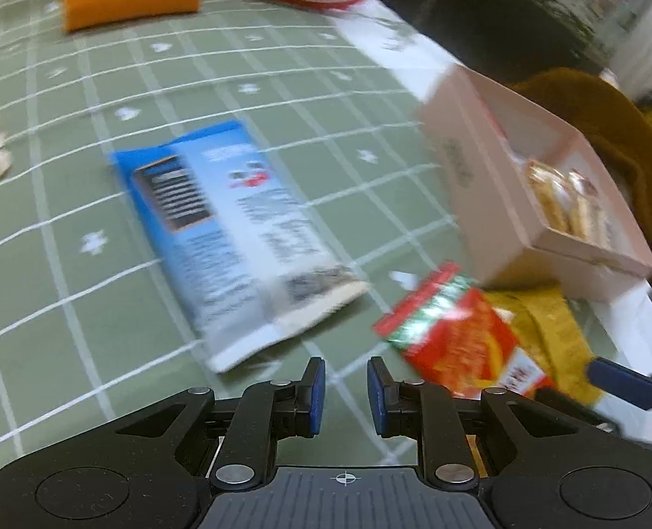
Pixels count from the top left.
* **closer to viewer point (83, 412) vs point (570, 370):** point (83, 412)
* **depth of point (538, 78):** 626 millimeters
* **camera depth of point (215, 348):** 154 millimeters
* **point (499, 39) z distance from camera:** 1612 millimeters
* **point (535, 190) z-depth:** 245 millimeters
